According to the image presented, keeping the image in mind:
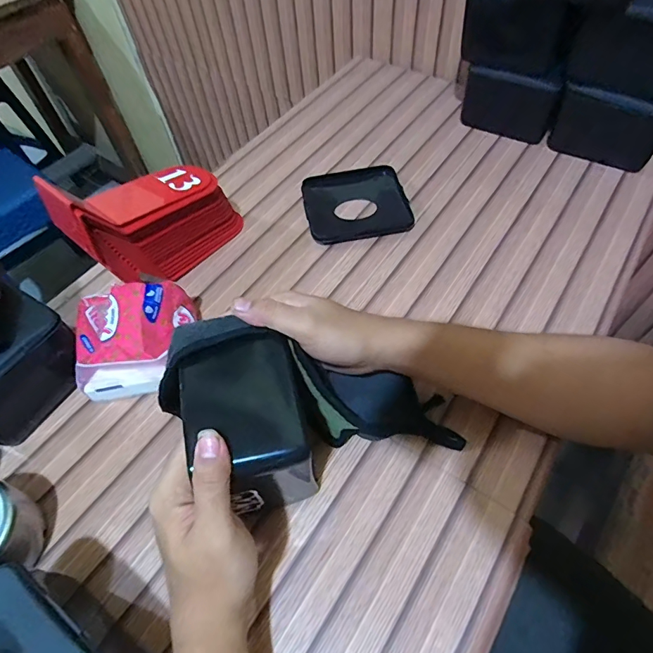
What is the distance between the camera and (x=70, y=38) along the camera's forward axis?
1183 millimetres

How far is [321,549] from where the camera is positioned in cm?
34.2

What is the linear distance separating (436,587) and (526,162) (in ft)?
1.731

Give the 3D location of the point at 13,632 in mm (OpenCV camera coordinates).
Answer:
(-181, 176, 248)

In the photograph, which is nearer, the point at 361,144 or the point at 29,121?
the point at 361,144

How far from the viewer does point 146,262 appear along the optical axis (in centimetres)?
45.7

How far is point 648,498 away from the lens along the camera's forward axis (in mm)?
594

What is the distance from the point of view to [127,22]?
1.102m

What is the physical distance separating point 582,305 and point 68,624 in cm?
51.5

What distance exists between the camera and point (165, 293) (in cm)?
41.7

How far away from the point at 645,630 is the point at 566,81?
61.1cm

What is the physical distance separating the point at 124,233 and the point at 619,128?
596mm

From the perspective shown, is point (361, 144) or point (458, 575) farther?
point (361, 144)

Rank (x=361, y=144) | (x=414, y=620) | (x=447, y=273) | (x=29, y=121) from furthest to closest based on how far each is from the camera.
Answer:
(x=29, y=121)
(x=361, y=144)
(x=447, y=273)
(x=414, y=620)

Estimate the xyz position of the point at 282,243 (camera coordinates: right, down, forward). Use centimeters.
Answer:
(-5.5, -10.4, 53.4)

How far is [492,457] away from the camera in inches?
14.59

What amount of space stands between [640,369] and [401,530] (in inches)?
8.75

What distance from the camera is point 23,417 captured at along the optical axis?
1.328 feet

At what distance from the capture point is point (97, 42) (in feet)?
3.969

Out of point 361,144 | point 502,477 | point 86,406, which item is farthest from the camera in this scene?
point 361,144

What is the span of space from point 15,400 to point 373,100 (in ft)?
2.178

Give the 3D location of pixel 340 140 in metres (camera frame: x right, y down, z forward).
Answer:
(0.021, -0.281, 0.649)

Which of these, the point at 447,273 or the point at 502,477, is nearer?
the point at 502,477
